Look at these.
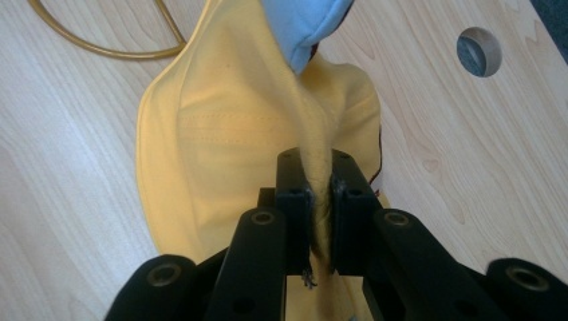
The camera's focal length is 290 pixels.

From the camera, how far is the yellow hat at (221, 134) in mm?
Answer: 139
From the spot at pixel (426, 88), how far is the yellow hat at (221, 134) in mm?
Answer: 205
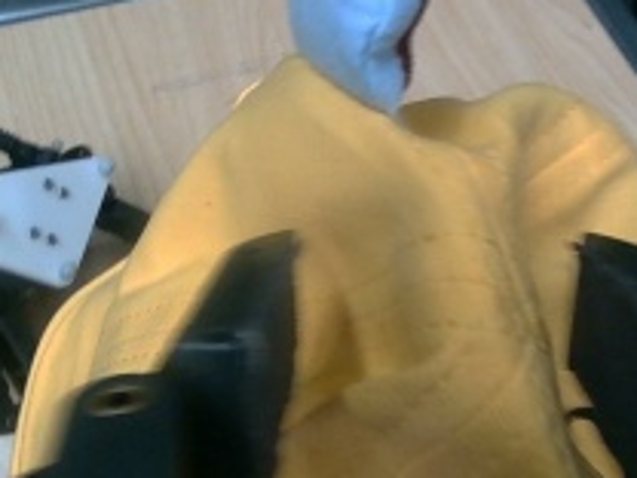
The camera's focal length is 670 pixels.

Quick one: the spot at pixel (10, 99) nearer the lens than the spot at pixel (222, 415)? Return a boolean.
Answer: false
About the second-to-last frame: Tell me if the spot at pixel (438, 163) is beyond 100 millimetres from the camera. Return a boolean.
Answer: true
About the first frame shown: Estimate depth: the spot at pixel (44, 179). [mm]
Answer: 196
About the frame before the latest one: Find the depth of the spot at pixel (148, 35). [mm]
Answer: 219
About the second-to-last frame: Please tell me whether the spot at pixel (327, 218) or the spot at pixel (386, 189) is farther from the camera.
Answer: spot at pixel (386, 189)
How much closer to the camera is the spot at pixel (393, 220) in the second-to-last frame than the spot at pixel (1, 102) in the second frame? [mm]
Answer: 358
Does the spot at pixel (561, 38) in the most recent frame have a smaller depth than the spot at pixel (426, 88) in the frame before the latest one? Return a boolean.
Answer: false
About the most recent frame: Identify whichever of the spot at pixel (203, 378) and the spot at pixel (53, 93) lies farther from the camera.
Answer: spot at pixel (53, 93)
